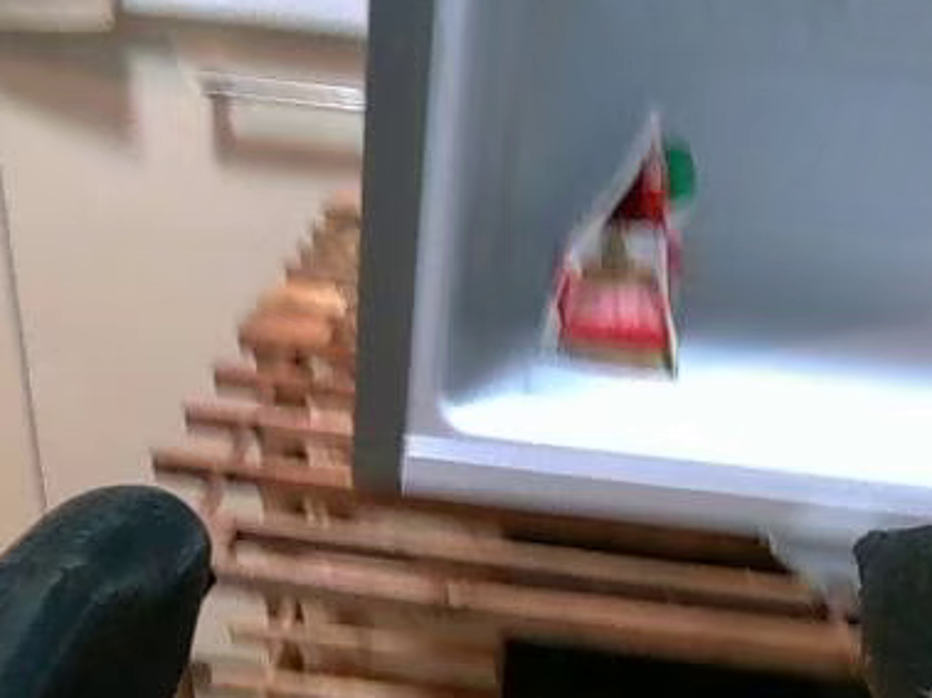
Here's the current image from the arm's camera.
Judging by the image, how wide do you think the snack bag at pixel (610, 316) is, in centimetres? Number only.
5.0

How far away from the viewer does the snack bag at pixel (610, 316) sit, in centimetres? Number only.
46.5

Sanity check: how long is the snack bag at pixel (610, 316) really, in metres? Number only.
0.110

